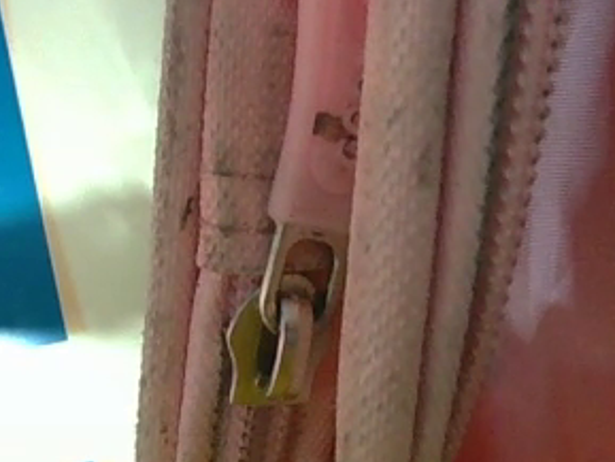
The photo places the point at <239, 37> at a depth of 9 cm.
From the lens, the point at <309, 126> is about 9 cm away.
Of the point at <258, 322> and the point at <52, 365>, the camera is closer to the point at <258, 322>.
The camera's distance to the point at <535, 64> comes out to 7 cm.
The point at <386, 286> has a depth from the camera of 8 cm.
Taking depth into account, the point at <535, 64> and the point at <309, 126> are 3 cm apart.
